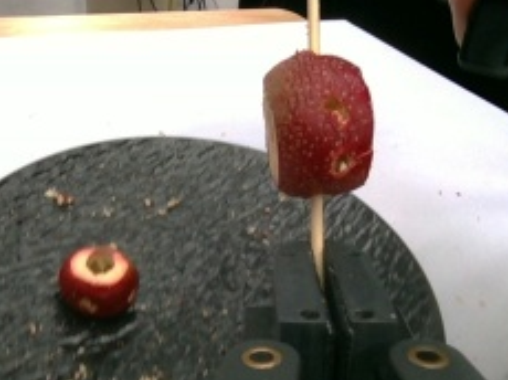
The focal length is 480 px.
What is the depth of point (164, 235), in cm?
23.1
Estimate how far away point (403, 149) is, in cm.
37.1
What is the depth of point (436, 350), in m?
0.07
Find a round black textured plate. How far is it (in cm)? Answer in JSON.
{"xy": [27, 370], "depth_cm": 16.2}
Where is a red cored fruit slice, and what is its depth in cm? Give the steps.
Pixel: (316, 96)
Opposite edges: (318, 56), (318, 193)
Span in the image = 193 − 56 = 137 px
Physical span ≈ 2.5 cm
Distance from the camera = focal length × physical span / span in the image = 480 × 2.5 / 137 = 8.8 cm
